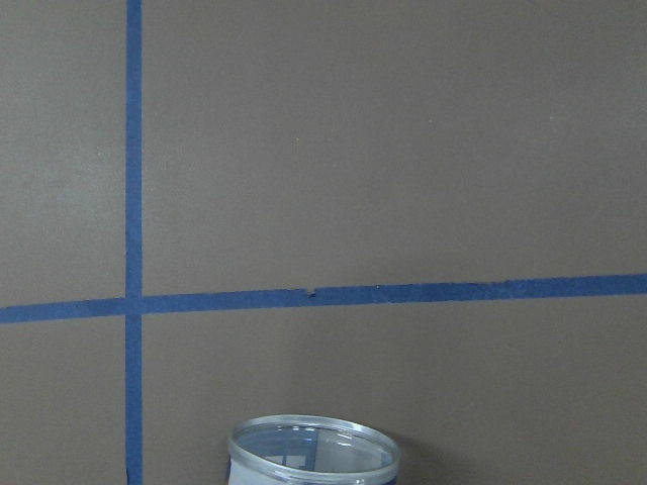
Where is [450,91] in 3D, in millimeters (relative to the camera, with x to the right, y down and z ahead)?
(70, -85, 260)

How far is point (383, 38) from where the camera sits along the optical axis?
0.269 m

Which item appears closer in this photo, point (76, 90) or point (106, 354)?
point (106, 354)

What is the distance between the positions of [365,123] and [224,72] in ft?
0.297

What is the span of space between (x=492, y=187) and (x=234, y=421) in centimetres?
18.8

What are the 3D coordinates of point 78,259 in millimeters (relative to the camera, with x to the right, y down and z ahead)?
(-146, 9, 278)

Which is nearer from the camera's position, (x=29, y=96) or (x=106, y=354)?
(x=106, y=354)

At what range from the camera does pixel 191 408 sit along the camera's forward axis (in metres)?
0.259

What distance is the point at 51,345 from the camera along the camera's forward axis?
0.274 meters

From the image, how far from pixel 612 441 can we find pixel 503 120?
0.561ft

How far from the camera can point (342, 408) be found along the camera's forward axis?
0.248m

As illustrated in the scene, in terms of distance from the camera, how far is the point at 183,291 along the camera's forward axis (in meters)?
0.267

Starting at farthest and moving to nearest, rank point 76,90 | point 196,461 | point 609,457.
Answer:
point 76,90, point 196,461, point 609,457

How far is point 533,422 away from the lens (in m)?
0.235

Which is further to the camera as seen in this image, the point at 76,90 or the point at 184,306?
the point at 76,90

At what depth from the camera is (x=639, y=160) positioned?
0.794 feet

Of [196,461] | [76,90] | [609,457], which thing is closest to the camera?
[609,457]

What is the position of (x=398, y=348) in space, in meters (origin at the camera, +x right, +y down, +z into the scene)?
(0.040, 0.055, 0.248)

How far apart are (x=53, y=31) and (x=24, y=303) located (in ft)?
0.567

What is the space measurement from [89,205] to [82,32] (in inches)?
4.42

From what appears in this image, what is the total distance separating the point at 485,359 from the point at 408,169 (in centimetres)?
10.8

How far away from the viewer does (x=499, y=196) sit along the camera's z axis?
0.249 meters

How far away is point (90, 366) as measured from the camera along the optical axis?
27.0cm
